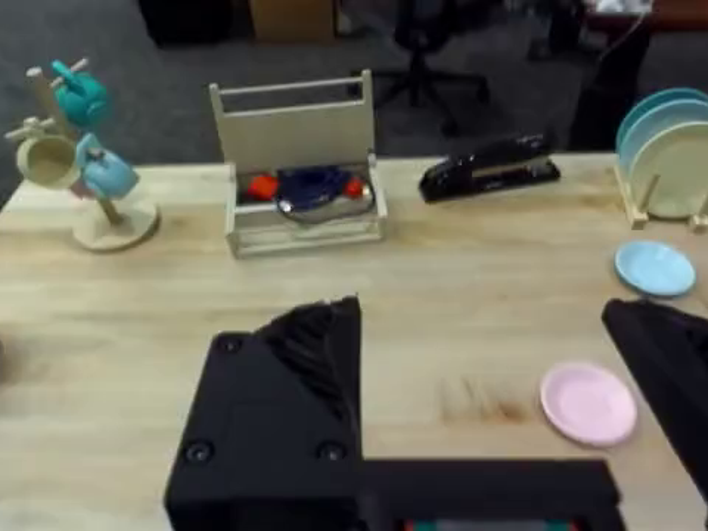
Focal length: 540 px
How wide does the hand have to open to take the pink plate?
About 8.4 cm
